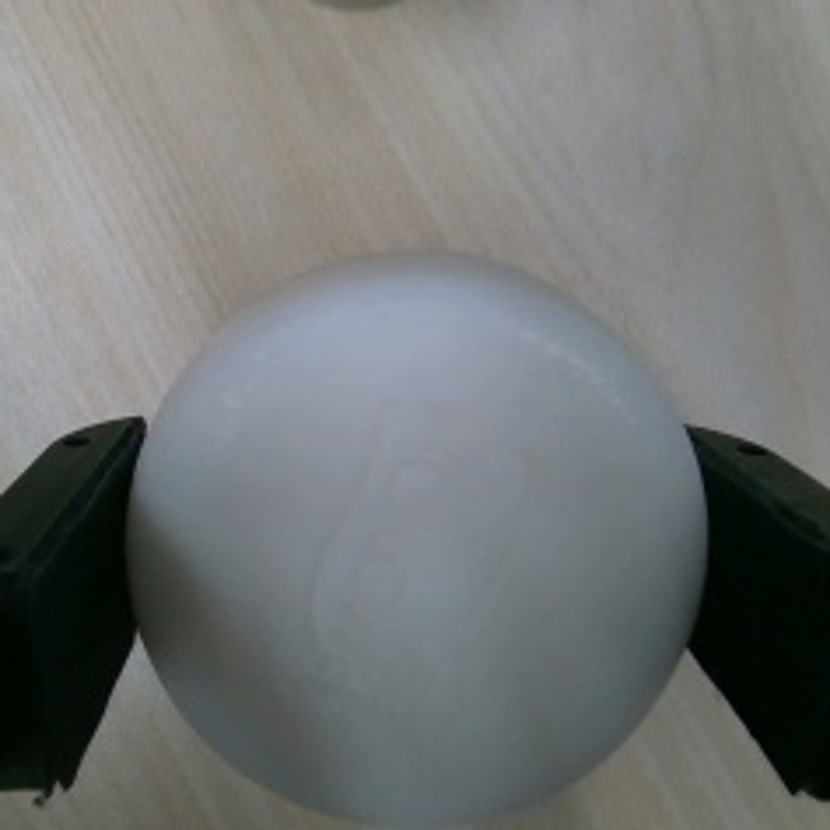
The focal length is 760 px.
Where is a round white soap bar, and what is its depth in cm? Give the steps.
Location: (422, 513)
Endpoints: (213, 745), (619, 339)
Size in the image = √((619 − 213)² + (745 − 339)²) = 574 px
Physical size ≈ 5.9 cm
Distance = focal length × physical size ÷ size in the image = 760 × 5.9 ÷ 574 = 7.8 cm
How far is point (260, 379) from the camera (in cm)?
7.2
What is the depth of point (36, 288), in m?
0.146
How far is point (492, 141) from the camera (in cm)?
14.2
